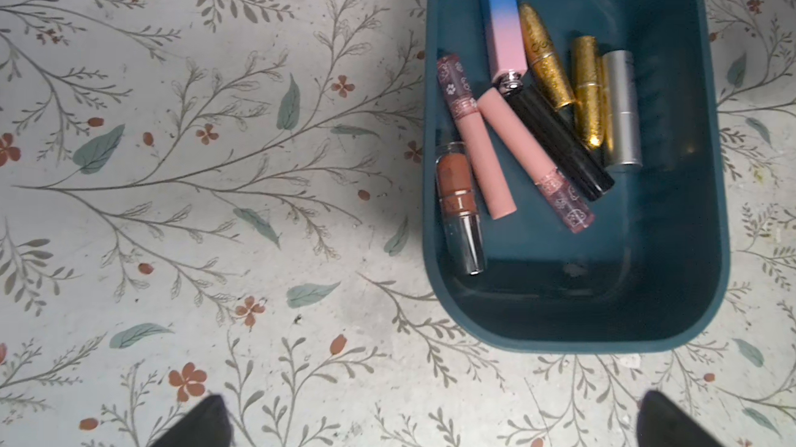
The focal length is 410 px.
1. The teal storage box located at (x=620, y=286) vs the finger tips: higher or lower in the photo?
higher
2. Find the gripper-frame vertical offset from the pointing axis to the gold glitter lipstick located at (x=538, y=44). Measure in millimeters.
up 40 mm
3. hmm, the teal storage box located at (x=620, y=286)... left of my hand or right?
right
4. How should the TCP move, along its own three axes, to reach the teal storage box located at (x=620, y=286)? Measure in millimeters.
right 125 mm, down 92 mm and forward 149 mm
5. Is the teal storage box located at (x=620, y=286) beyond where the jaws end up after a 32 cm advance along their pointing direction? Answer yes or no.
no
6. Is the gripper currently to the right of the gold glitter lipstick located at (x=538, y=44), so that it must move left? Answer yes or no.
no
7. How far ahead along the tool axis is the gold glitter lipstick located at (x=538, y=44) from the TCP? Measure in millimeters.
223 mm
